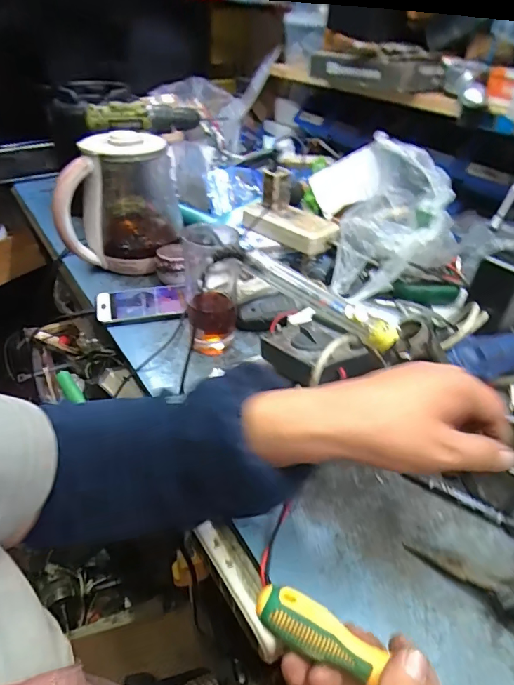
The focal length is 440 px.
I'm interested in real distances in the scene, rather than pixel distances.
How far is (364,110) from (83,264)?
60.8 cm

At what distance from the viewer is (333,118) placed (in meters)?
0.921

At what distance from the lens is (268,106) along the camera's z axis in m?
1.096

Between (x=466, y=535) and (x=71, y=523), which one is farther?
(x=466, y=535)

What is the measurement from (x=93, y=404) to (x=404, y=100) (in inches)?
26.52

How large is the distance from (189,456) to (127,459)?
0.046 metres

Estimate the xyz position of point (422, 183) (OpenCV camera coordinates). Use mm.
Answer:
(237, -228, 632)

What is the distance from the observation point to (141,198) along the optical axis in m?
0.841

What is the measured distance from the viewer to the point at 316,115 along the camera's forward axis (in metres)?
0.967

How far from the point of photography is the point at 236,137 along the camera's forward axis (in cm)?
103.3

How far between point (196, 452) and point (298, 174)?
2.474ft

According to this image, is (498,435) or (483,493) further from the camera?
(483,493)

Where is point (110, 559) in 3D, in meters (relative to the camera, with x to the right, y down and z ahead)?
(-0.357, 0.529, 1.077)

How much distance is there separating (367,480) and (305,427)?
0.187 m

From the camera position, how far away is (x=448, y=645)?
0.320 metres

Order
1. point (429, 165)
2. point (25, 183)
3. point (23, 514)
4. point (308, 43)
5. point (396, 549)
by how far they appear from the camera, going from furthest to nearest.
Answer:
1. point (25, 183)
2. point (308, 43)
3. point (429, 165)
4. point (396, 549)
5. point (23, 514)

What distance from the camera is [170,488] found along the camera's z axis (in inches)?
11.71

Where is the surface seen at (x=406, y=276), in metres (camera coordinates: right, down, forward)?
(0.209, -0.092, 0.614)

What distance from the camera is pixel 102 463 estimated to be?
1.002ft

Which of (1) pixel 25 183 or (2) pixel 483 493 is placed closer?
(2) pixel 483 493

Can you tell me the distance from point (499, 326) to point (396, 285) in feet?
0.462

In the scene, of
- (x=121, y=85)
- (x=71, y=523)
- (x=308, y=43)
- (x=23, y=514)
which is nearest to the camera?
(x=23, y=514)

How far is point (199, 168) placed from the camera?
86.9 cm
